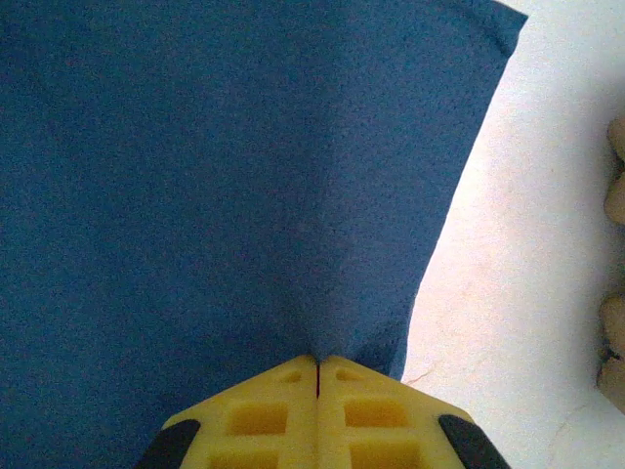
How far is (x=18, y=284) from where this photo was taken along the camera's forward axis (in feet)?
0.569

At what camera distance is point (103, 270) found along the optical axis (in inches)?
7.14

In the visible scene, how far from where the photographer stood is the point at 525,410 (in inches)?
9.10

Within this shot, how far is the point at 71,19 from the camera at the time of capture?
0.516 ft

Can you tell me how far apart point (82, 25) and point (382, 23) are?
12.9 cm

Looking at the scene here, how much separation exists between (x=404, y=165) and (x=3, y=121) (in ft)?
0.596

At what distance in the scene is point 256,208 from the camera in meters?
0.181

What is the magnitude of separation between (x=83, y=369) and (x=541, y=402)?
0.846ft

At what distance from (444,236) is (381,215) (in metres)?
0.047

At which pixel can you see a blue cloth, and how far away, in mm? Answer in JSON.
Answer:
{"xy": [216, 176], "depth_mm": 178}

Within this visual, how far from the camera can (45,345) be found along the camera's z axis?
178mm

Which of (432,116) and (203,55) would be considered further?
(432,116)

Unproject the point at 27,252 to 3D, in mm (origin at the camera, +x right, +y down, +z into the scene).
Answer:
(-131, 8, 174)

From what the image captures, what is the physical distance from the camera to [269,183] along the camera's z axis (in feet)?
0.590

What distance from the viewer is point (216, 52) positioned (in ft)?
0.556

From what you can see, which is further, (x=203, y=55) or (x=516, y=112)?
(x=516, y=112)

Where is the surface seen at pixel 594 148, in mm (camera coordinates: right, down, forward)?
(165, -50, 223)

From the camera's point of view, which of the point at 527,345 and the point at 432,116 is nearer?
the point at 432,116
